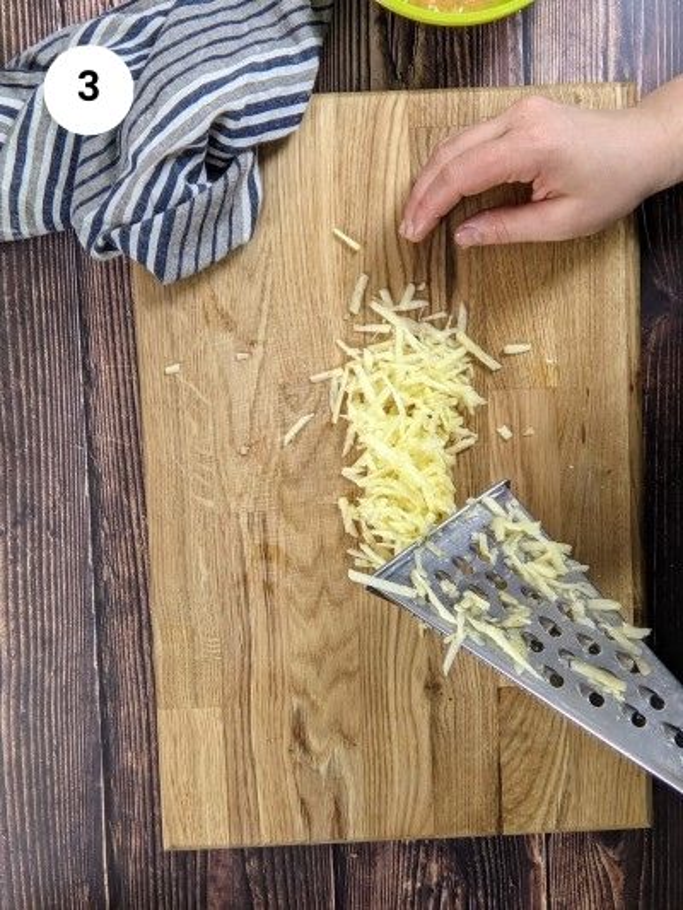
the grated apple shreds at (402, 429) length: 0.162 meters
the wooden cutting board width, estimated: 0.297 meters
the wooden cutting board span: 0.454 meters
